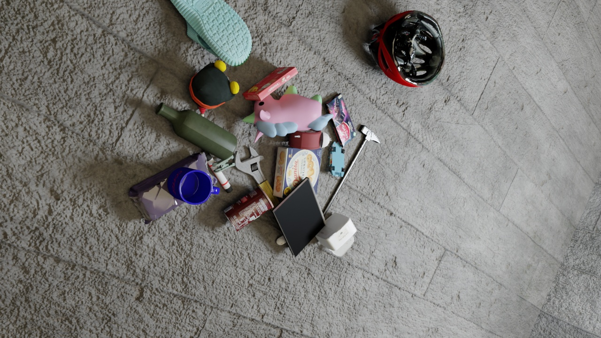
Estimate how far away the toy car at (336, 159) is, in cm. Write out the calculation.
Opposite edges: (337, 142), (336, 177)
Actual span ≈ 10.8 cm
Span in pixels = √((337 - 336)² + (177 - 142)²) = 35 px
Focal length ≈ 430 px
Distance = focal length × actual span / span in pixels = 430 × 10.8 / 35 = 132.7 cm
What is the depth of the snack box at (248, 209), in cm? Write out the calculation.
Opposite edges: (229, 221), (266, 196)
Actual span ≈ 12.3 cm
Span in pixels = √((266 - 229)² + (221 - 196)²) = 45 px
Distance = focal length × actual span / span in pixels = 430 × 12.3 / 45 = 117.5 cm
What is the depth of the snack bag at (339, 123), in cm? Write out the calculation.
Opposite edges: (333, 98), (349, 142)
Actual span ≈ 14.4 cm
Span in pixels = √((349 - 333)² + (142 - 98)²) = 47 px
Distance = focal length × actual span / span in pixels = 430 × 14.4 / 47 = 131.7 cm
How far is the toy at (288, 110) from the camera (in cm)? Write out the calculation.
Opposite edges: (242, 120), (321, 107)
Actual span ≈ 21.2 cm
Span in pixels = √((321 - 242)² + (120 - 107)²) = 80 px
Distance = focal length × actual span / span in pixels = 430 × 21.2 / 80 = 114.0 cm
